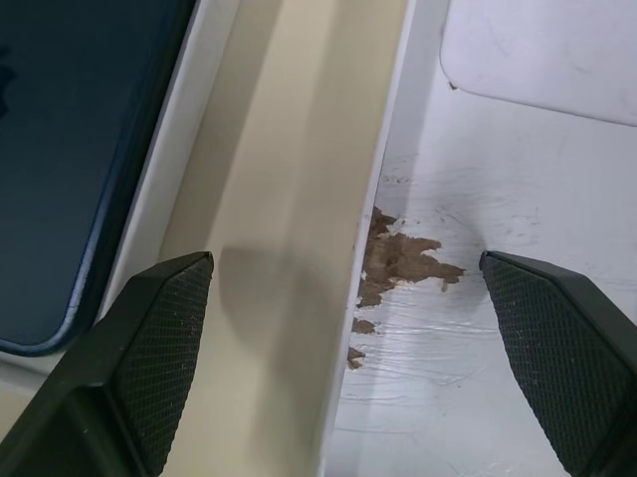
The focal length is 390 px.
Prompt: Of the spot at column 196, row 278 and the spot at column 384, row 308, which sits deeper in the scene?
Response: The spot at column 384, row 308

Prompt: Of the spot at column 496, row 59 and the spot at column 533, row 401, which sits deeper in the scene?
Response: The spot at column 496, row 59

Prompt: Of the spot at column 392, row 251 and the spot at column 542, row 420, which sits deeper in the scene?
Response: The spot at column 392, row 251

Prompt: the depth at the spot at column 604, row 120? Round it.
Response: Approximately 5 inches

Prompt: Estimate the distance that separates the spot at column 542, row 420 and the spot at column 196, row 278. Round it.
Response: Approximately 3 inches

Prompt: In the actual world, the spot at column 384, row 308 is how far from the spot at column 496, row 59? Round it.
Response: Approximately 3 inches

